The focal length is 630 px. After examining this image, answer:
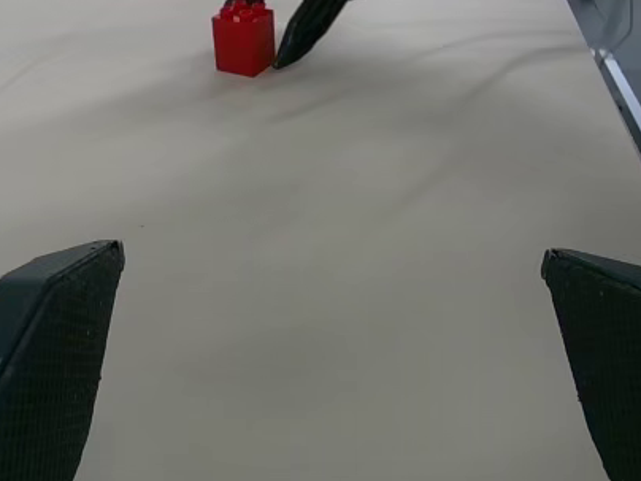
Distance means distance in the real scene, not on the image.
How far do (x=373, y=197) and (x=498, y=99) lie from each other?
0.466 ft

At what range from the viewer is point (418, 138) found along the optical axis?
368mm

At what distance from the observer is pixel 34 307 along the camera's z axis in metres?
0.070

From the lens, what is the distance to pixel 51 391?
0.232 ft

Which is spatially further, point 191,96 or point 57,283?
point 191,96

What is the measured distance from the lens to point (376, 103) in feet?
1.319

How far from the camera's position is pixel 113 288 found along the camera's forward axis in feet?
0.321

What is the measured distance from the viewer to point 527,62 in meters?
0.452

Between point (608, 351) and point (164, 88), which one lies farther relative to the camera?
point (164, 88)

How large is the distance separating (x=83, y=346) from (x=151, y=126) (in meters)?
0.323

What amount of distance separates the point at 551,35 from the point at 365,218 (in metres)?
0.284

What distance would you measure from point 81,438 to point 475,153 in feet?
1.013

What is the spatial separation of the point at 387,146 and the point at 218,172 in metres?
0.098

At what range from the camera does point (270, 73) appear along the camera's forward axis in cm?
43.8

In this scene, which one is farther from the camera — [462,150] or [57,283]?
[462,150]

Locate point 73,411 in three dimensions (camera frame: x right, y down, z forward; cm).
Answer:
(-3.1, 2.2, 7.8)

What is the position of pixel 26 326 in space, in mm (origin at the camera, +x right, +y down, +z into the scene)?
(-32, 9, 67)

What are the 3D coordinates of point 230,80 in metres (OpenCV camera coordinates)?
(-0.063, -0.112, 0.433)

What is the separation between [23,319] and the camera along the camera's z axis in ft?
0.221

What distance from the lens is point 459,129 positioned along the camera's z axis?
0.377 meters

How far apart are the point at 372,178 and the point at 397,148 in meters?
0.036
